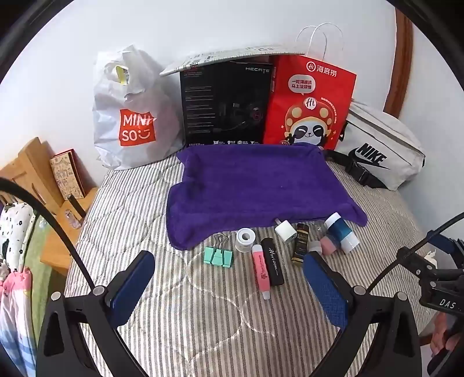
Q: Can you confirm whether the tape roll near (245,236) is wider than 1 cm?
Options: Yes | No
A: Yes
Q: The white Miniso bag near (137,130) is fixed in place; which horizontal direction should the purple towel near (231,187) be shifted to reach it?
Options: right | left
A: left
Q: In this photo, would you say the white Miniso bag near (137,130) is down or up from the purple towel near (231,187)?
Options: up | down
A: up
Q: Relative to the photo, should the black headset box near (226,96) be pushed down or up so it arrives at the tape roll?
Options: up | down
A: down
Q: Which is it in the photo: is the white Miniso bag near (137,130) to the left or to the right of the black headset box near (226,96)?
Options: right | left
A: left
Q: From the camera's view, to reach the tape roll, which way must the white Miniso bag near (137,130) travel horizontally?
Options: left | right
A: right
